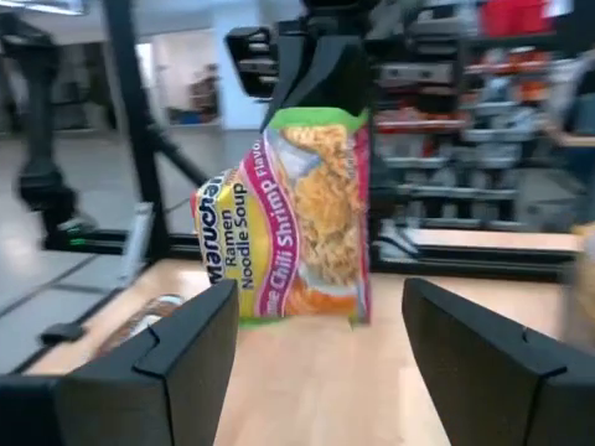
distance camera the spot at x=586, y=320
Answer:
Around 42.3 centimeters.
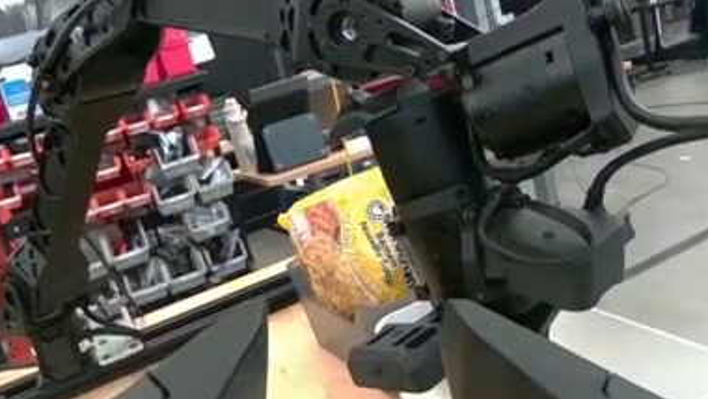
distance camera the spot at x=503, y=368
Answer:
Around 8.2 centimeters.
